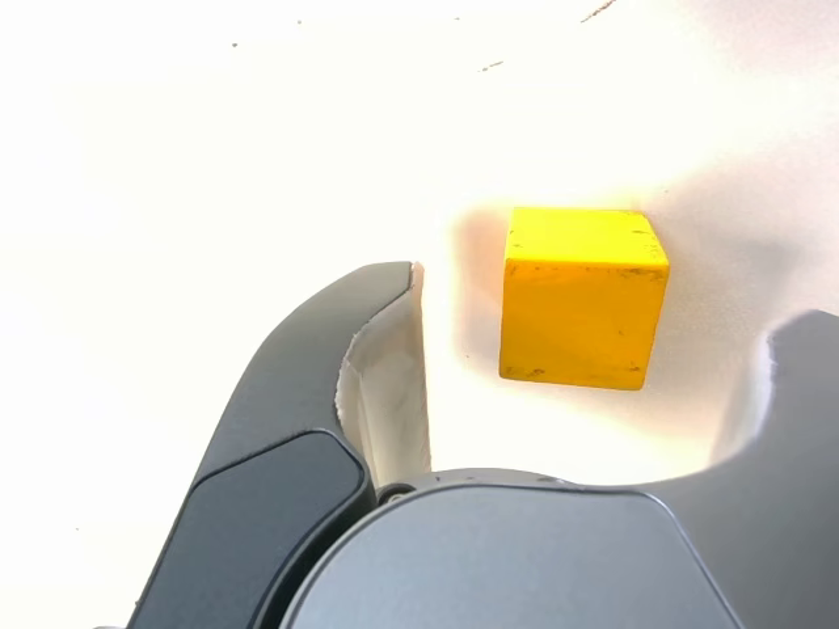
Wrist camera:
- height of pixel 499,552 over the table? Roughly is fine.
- 12 centimetres.
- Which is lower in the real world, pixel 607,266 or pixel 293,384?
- Pixel 607,266.
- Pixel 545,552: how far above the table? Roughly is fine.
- 12 centimetres.
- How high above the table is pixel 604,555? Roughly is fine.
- 12 centimetres.
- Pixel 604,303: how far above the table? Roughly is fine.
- 4 centimetres.
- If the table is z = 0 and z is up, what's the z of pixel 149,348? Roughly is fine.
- 0 centimetres.
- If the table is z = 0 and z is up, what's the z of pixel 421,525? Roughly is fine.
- 12 centimetres.
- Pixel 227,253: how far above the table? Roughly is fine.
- 0 centimetres.
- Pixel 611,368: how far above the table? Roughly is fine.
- 4 centimetres.
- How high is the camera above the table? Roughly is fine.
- 16 centimetres.
